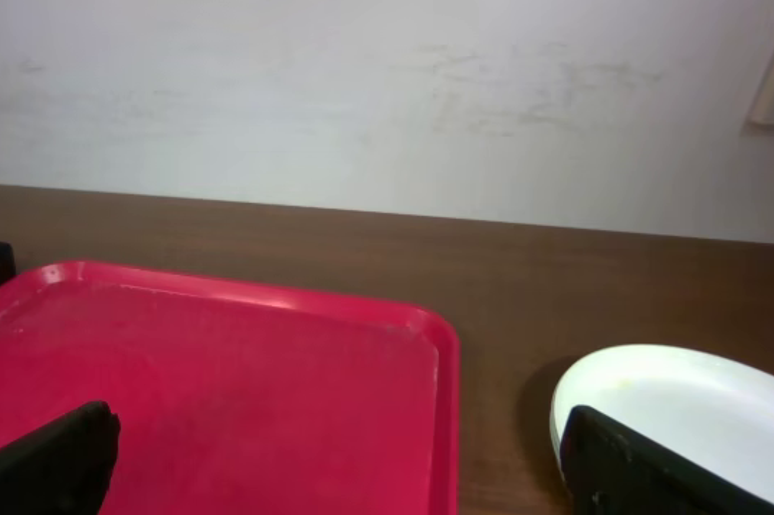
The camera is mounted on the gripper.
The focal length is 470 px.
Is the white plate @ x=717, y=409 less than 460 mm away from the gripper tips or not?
Yes.
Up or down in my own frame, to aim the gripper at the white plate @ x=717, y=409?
Down.
